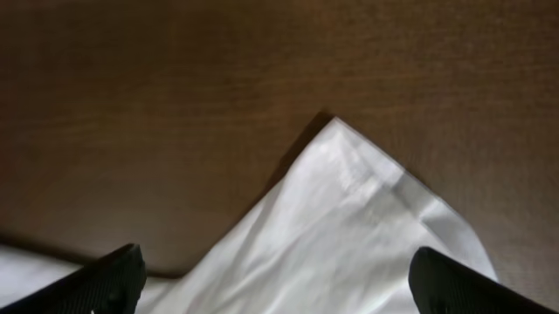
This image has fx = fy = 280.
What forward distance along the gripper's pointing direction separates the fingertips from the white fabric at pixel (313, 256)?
Around 8.9 centimetres.
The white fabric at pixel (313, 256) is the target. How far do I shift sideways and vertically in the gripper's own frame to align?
Right 2.6 centimetres, down 8.5 centimetres.
